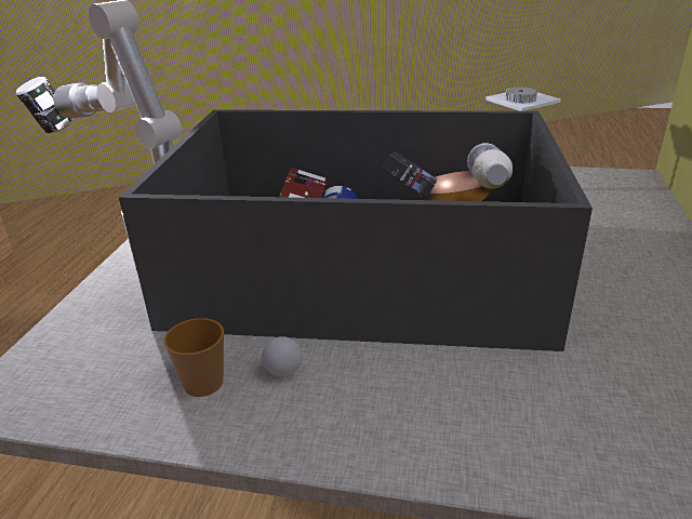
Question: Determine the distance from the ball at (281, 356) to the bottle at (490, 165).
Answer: It comes to 413 mm.

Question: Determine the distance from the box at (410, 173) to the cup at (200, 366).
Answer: It comes to 448 mm.

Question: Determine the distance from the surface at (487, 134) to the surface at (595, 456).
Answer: It comes to 606 mm.

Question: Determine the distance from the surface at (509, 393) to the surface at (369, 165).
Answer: It comes to 538 mm.

